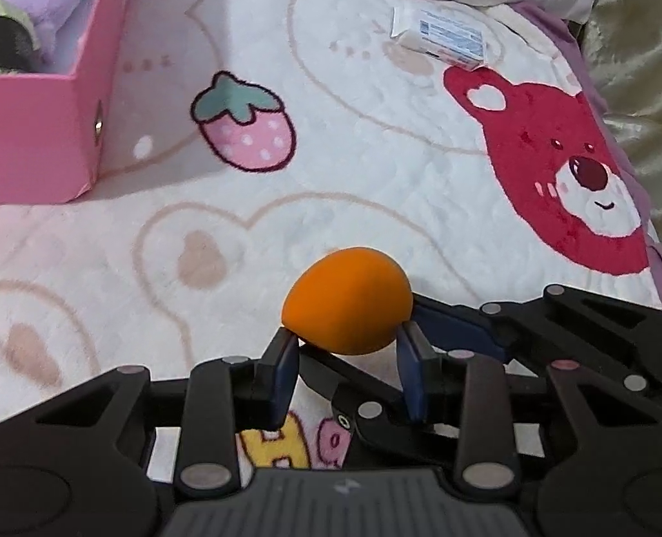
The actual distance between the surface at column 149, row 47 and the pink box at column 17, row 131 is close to 15.4 centimetres.
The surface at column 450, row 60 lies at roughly 38.7 centimetres from the camera.
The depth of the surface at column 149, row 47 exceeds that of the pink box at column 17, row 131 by 12.1 centimetres.
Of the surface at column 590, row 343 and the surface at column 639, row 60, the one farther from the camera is the surface at column 639, row 60.
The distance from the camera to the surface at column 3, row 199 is 22.2 centimetres.
